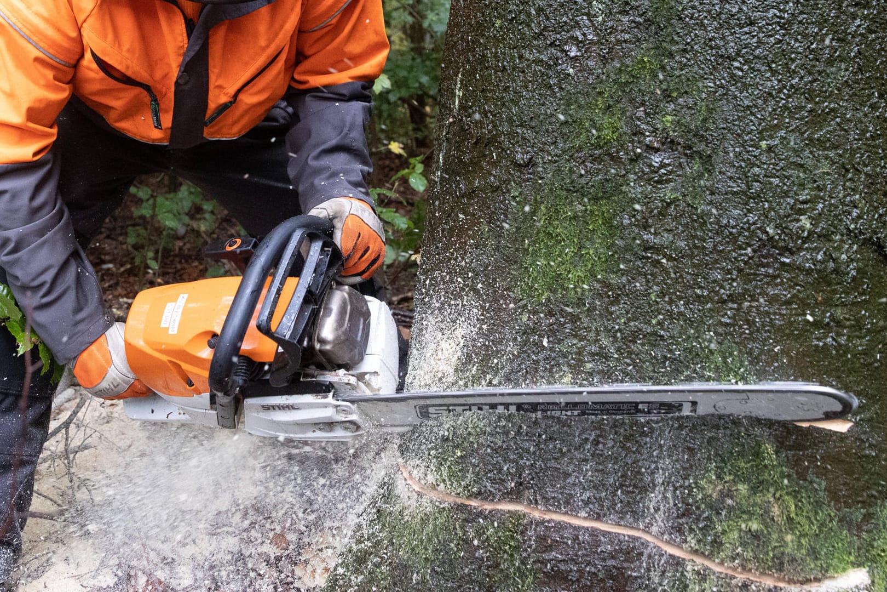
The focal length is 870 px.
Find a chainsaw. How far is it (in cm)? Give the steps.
Position in the image: (352, 354)
Edge pixels: (128, 328), (847, 413)
Size in pixels = √((847 - 128)² + (413 - 328)²) = 724 px
Real size ≈ 96.1 cm
Distance from the camera = focal length · real size / size in pixels = 870 · 96.1 / 724 = 115.5 cm
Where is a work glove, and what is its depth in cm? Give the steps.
Position in the image: (355, 236)
Edge pixels: (339, 197), (370, 276)
Size in pixels = √((370 - 339)² + (276 - 197)²) = 85 px
Real size ≈ 12.8 cm
Distance from the camera = focal length · real size / size in pixels = 870 · 12.8 / 85 = 131.0 cm
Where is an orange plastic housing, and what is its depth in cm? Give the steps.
Position in the image: (188, 332)
Edge pixels: (126, 355), (294, 289)
Size in pixels = √((294 - 126)² + (355 - 289)²) = 180 px
Real size ≈ 24.6 cm
Distance from the camera = focal length · real size / size in pixels = 870 · 24.6 / 180 = 118.9 cm
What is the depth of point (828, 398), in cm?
91.7
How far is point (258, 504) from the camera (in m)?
1.338
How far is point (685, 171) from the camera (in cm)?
95.8
